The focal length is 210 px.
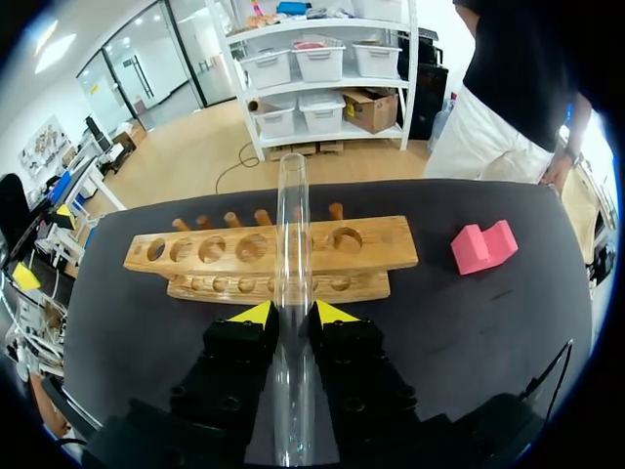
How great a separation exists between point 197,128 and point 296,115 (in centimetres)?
167.3

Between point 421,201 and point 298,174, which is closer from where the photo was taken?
point 298,174

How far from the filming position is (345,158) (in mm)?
1441

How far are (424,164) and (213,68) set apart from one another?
317.4 cm

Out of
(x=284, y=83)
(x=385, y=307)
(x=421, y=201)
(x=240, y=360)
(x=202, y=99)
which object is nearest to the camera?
(x=240, y=360)

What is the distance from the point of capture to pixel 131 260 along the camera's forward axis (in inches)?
5.62

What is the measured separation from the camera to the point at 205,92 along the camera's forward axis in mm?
2559

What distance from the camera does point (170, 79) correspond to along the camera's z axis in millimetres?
2838

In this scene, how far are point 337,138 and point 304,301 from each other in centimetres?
147.2

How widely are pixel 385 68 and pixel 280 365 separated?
1.45 meters

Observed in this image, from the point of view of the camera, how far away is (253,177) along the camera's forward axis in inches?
58.86

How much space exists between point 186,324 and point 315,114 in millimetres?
1379

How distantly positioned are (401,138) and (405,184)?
1415 mm

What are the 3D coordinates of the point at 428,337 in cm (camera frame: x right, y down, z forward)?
(12.1, 10.4, 14.7)

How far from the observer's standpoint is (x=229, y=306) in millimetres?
196

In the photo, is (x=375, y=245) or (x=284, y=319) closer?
(x=284, y=319)

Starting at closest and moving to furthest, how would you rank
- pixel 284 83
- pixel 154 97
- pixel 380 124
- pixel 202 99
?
pixel 284 83, pixel 380 124, pixel 202 99, pixel 154 97

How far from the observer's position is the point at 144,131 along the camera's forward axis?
2662 mm

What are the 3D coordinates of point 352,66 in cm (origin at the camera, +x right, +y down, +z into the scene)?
(36.4, -112.8, 109.0)

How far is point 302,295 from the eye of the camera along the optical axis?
0.335 ft

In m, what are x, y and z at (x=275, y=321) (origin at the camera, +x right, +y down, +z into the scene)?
(-0.012, 0.048, 0.097)

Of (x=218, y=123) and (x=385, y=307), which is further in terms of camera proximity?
(x=218, y=123)

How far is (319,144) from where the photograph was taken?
152.8 centimetres
